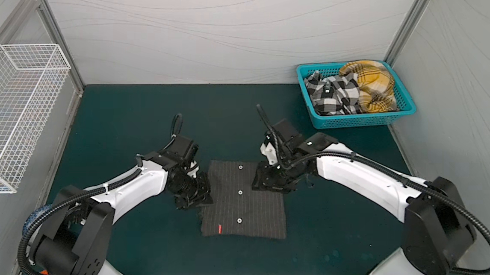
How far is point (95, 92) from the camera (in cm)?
126.6
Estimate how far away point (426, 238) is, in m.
0.450
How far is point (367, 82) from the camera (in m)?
1.106
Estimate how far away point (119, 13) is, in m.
1.031
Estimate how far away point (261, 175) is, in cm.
76.6
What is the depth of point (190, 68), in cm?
121.0
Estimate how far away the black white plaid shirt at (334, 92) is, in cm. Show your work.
Edges: (308, 92), (360, 92)
Physical size ≈ 18.1 cm
Size in pixels = 360 - 308 = 52 px
Focal length ≈ 310 px
Distance = focal length · physical size / size in pixels = 310 · 18.1 / 52 = 107.9 cm
